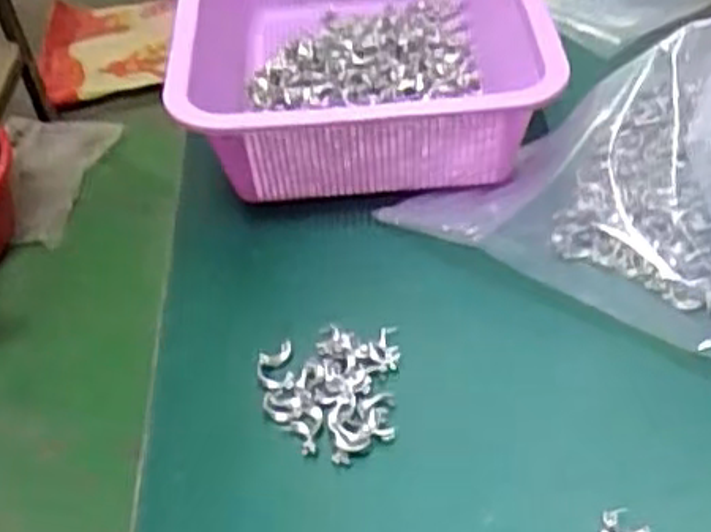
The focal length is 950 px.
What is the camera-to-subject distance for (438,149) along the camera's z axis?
0.590 metres

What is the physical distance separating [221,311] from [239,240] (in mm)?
57

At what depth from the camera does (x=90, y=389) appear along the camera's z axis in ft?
4.758

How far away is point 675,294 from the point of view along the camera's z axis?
0.502 metres

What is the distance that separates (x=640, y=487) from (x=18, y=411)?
1.228 metres

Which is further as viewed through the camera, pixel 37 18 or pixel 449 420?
pixel 37 18

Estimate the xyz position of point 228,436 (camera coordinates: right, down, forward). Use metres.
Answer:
(-0.062, 0.083, 0.457)

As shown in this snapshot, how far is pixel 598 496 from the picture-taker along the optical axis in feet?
1.330

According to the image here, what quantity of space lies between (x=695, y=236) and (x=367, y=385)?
0.196 metres

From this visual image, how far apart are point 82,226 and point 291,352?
1.290m

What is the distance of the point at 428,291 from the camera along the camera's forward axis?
0.507m

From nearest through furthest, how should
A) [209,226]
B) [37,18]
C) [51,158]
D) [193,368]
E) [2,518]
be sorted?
[193,368], [209,226], [2,518], [51,158], [37,18]

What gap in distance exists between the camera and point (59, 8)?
2255mm

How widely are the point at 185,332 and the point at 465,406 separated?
0.534ft

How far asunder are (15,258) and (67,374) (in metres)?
0.299

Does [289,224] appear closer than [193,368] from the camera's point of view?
No

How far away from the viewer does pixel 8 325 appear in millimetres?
1533

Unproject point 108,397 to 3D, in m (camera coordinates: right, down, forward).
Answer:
(-0.374, 0.200, 1.436)

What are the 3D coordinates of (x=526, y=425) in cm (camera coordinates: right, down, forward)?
(7.9, 7.4, 43.4)

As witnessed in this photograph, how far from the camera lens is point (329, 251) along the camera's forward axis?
55.0 cm

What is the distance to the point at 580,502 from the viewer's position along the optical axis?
0.405 meters

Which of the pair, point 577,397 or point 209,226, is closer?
point 577,397

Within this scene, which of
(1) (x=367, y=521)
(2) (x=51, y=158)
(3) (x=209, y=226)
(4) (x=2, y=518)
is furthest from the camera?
(2) (x=51, y=158)
